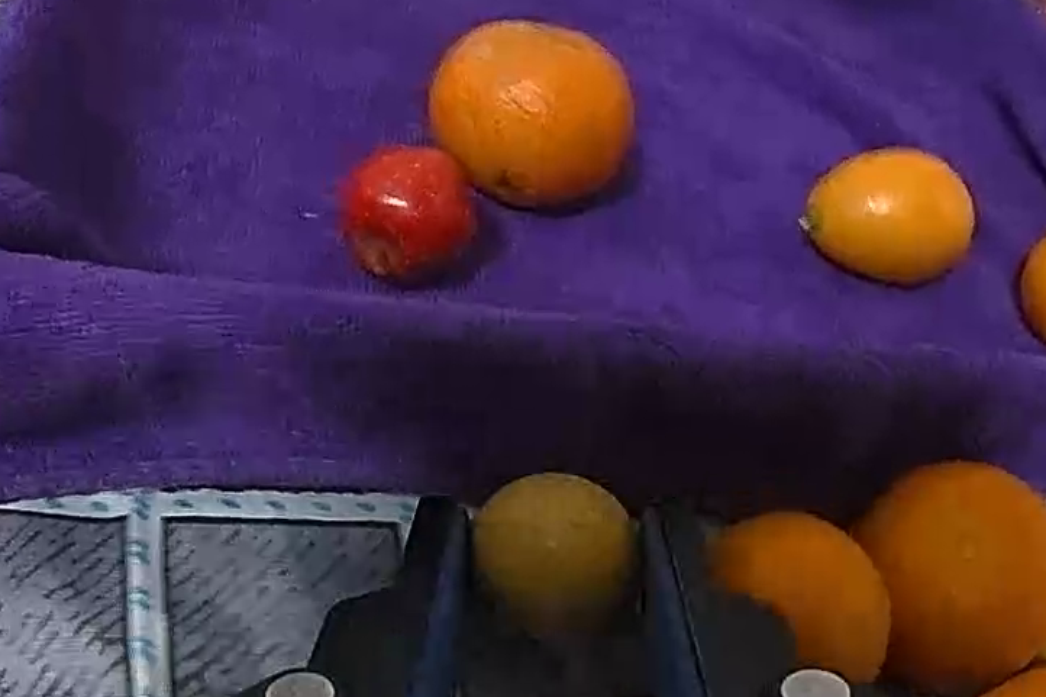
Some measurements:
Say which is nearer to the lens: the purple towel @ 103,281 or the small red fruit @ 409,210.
purple towel
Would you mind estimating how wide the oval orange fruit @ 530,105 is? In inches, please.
1.6
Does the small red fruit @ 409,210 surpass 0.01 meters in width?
Yes.
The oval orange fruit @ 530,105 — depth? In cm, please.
16.7
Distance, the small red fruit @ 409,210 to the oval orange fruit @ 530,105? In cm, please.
3.5
